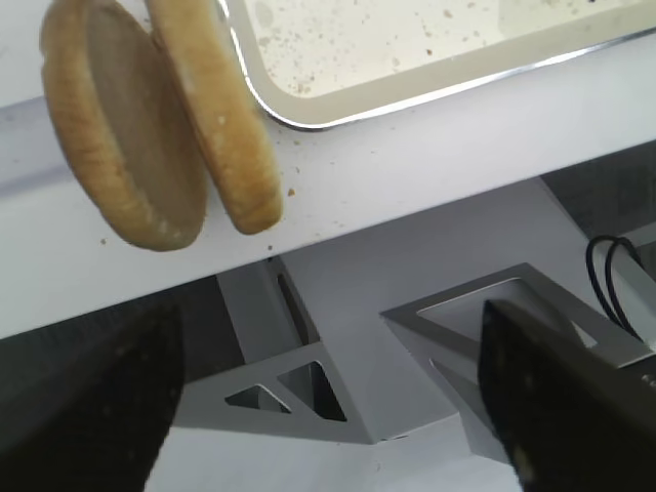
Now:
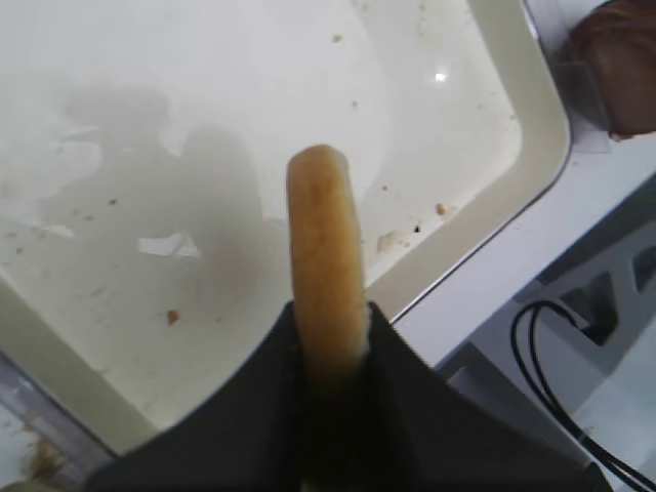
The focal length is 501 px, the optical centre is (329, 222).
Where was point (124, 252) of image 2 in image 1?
out of view
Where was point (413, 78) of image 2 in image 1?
out of view
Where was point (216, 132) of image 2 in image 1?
out of view
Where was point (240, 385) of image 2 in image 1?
on the gripper
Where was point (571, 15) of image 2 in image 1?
out of view
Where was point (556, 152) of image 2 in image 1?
out of view
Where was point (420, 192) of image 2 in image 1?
out of view
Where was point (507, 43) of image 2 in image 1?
out of view
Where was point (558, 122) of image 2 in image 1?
out of view
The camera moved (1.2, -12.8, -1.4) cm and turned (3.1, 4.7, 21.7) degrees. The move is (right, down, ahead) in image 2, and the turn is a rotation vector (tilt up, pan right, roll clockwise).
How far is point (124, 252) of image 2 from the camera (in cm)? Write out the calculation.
Same point in image 1: out of view, so can't triangulate
Depth by eye ≈ 20.9 cm
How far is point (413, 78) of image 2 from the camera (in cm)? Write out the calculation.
Same point in image 1: out of view, so can't triangulate
Depth by eye ≈ 24.2 cm
